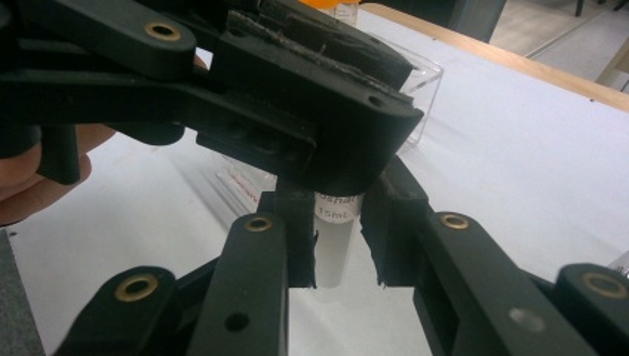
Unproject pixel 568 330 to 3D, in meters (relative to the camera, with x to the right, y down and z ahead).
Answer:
(0.037, 0.022, 0.046)

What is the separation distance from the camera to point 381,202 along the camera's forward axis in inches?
3.25

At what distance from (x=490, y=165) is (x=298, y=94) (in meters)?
0.246

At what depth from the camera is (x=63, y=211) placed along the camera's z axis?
8.59 inches

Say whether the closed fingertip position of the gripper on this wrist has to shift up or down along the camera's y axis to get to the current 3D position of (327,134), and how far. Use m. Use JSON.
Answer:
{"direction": "up", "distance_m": 0.018}

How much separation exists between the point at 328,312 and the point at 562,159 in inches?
9.82

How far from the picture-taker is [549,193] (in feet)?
0.821

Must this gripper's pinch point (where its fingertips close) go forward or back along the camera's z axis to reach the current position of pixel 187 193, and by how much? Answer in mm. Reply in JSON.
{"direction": "forward", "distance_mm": 122}

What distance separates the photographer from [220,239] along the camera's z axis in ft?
0.688

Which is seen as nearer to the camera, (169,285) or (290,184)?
(169,285)

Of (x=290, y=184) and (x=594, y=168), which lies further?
(x=594, y=168)

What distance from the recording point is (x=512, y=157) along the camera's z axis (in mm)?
278

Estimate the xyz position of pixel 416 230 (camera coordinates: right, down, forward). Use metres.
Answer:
(0.025, 0.013, 0.079)

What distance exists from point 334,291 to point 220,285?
14.4 centimetres

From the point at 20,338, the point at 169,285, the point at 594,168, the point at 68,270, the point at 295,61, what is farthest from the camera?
the point at 594,168

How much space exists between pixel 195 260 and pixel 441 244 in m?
0.169

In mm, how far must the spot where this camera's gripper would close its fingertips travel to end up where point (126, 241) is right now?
162

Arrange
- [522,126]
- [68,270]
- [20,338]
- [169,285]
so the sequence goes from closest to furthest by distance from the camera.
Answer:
[169,285]
[20,338]
[68,270]
[522,126]

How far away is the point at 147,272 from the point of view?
0.197 feet

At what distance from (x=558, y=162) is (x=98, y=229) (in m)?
0.362

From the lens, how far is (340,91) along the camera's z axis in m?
0.069

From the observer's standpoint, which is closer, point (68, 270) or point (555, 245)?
point (68, 270)

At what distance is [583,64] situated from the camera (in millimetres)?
2006

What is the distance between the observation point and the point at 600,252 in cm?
21.4

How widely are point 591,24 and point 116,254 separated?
3485 millimetres

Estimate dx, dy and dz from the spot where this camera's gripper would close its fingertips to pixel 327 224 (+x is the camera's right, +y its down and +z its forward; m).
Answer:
(-0.005, 0.008, -0.015)

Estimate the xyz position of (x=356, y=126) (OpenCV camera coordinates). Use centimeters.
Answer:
(1.1, -1.3, 8.0)
